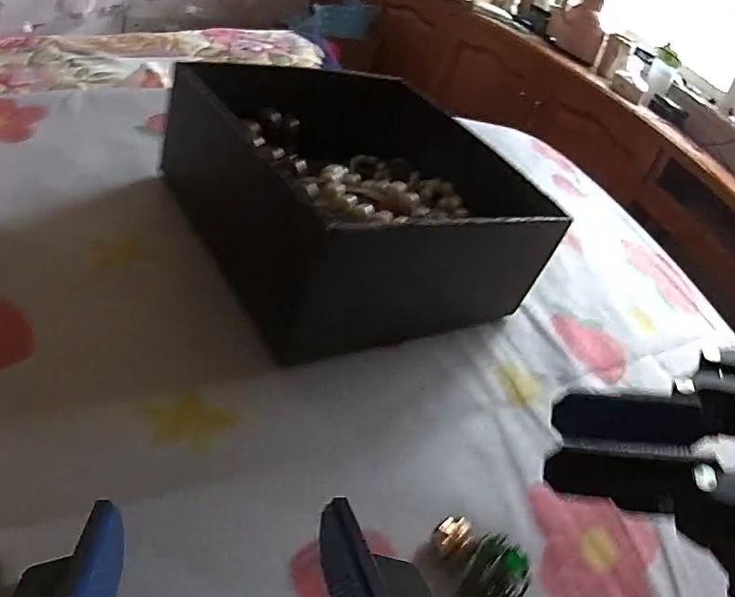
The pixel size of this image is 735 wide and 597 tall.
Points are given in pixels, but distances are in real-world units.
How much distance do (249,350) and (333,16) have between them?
5.947 feet

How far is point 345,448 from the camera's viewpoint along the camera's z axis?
0.169 meters

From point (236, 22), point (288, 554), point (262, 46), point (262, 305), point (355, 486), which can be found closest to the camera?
point (288, 554)

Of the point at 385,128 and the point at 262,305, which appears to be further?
the point at 385,128

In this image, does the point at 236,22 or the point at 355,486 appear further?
the point at 236,22

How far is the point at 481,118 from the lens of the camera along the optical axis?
161.6cm

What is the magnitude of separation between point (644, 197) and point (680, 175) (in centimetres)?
11.6

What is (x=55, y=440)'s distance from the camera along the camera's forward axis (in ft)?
0.435

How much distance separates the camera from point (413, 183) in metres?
0.267

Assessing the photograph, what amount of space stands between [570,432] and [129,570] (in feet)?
0.472

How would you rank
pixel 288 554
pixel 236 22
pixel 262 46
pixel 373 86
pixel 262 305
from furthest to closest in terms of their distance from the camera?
pixel 236 22 → pixel 262 46 → pixel 373 86 → pixel 262 305 → pixel 288 554

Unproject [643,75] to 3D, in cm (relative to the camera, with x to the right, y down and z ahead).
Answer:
(84.3, -66.0, 144.4)

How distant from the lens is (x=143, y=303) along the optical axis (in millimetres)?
182

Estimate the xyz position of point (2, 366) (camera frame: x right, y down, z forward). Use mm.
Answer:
(-107, 18, 142)

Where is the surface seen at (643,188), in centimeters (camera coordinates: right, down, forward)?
(68.8, -28.0, 126.5)

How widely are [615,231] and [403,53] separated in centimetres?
158.3

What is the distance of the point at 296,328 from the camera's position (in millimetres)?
171

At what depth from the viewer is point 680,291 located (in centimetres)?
38.7

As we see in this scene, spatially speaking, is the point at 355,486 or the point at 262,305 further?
the point at 262,305

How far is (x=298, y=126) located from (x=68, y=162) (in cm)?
11.0

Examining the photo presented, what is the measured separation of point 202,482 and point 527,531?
106mm

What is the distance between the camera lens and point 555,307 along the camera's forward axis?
283mm

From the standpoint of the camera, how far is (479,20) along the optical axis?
5.072 feet
